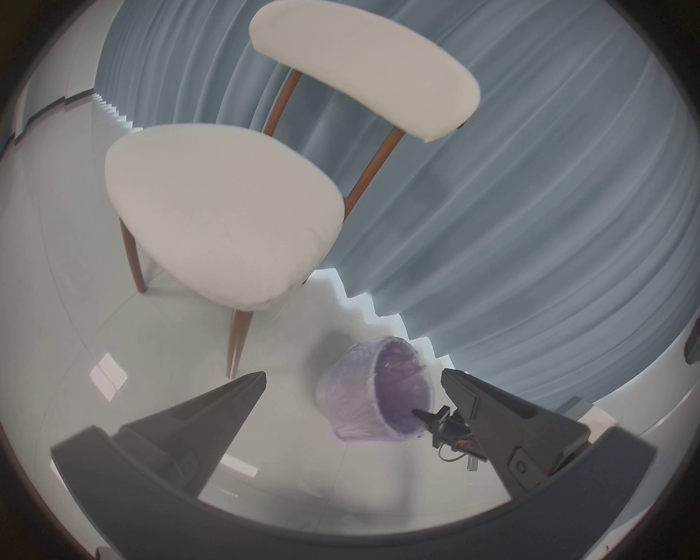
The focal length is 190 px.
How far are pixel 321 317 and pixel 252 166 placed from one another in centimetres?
55.2

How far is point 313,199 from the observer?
0.286m

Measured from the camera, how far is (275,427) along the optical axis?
0.412 meters

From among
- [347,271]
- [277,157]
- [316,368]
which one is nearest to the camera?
[277,157]

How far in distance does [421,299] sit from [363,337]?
30.0 cm

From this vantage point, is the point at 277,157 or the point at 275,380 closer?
the point at 277,157

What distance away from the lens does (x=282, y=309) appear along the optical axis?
62.8cm

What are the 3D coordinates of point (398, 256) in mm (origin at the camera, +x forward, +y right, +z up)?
(618, 161, 81)

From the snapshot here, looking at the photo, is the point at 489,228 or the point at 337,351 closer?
the point at 489,228

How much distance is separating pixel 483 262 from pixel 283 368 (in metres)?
0.771

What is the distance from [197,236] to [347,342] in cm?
63.4

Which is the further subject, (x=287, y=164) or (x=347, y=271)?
(x=347, y=271)

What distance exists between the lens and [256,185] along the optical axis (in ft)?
0.755

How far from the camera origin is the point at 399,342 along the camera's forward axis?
0.452 metres

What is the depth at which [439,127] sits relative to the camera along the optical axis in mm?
230

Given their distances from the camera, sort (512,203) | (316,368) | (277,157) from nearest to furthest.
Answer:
(277,157), (512,203), (316,368)

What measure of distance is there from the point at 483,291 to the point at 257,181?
74.8 cm

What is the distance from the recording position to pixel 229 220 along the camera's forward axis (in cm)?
17.8

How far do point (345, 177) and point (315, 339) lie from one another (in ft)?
1.819

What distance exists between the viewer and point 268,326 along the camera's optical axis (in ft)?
1.852

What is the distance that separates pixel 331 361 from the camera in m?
0.619

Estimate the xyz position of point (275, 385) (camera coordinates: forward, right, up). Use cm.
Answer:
(48.0, -21.4, -30.1)

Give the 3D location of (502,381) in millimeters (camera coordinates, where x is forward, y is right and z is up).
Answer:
(861, 922, -609)
